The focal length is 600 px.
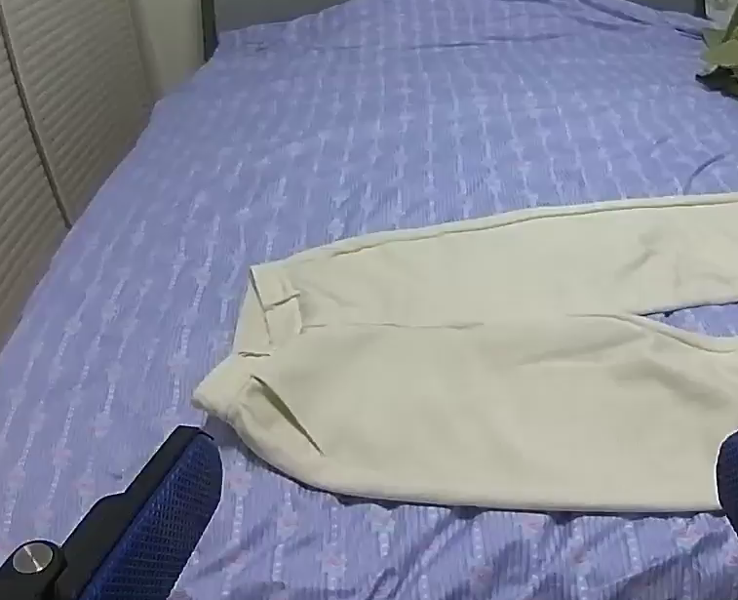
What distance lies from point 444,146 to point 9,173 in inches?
51.45

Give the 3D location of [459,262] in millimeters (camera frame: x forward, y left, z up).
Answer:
(768, -117, 48)

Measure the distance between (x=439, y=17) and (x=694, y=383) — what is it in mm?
1348

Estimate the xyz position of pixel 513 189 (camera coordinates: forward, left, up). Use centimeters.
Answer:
(89.3, -22.0, 16.9)

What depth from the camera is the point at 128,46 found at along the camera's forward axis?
2202 mm

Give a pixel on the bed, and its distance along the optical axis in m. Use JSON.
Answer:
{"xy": [378, 585], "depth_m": 0.490}

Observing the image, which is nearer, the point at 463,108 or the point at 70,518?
the point at 70,518

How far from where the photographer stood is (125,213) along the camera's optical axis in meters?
1.028

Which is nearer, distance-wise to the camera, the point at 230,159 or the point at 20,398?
the point at 20,398

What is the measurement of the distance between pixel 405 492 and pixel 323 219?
0.481 metres

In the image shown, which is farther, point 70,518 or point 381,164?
point 381,164

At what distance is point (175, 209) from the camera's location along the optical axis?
1.006m

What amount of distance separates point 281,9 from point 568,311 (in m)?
1.651

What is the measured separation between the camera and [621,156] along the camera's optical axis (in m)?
0.935

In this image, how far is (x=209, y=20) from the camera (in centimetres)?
198.0

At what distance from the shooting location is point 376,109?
1.203 m

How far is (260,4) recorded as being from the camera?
1880 mm

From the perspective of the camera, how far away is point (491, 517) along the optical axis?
517 mm
